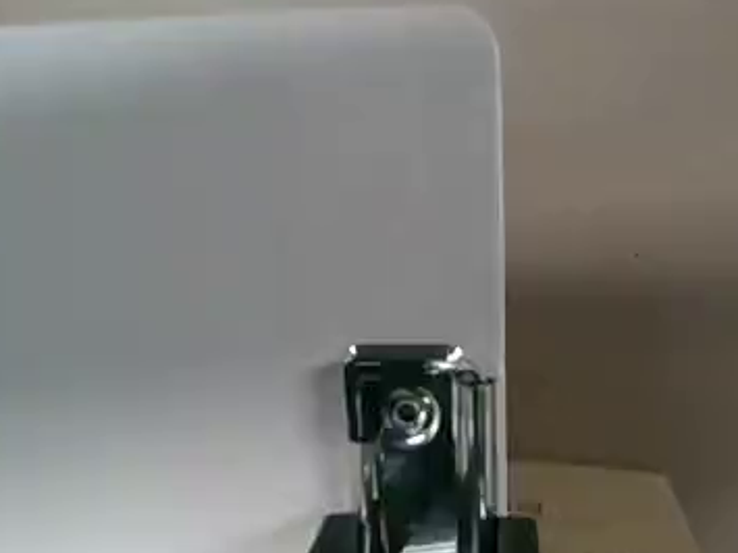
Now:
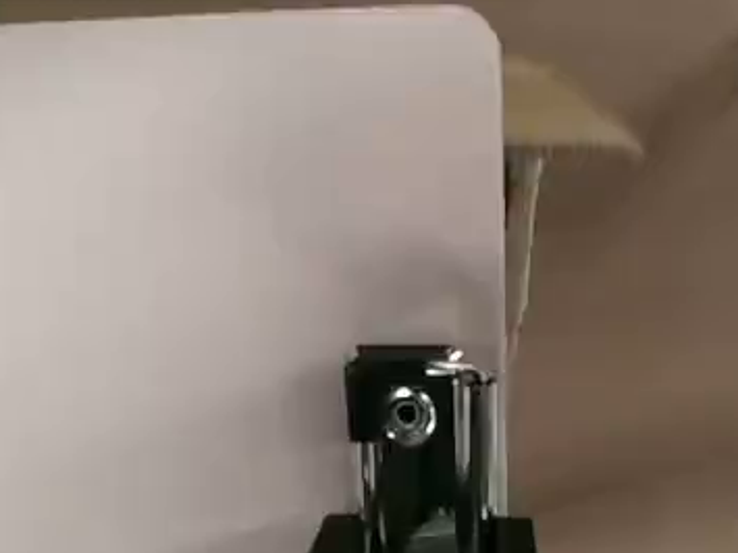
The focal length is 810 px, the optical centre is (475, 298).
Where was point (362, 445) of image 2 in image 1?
moved
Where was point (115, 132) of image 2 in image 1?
out of view
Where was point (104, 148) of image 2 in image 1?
out of view
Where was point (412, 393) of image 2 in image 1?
moved
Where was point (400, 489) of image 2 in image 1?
moved
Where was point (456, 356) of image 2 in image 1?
moved
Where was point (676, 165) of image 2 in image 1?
out of view
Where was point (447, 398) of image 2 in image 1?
moved
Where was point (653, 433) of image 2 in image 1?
out of view
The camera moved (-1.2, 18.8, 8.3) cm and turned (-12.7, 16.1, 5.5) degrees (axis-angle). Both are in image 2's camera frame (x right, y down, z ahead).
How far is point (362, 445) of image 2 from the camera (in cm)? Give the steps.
In image 1: it moved, so can't triangulate
Depth ≈ 14.9 cm
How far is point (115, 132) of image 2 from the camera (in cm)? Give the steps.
In image 1: out of view, so can't triangulate
Depth ≈ 15.3 cm
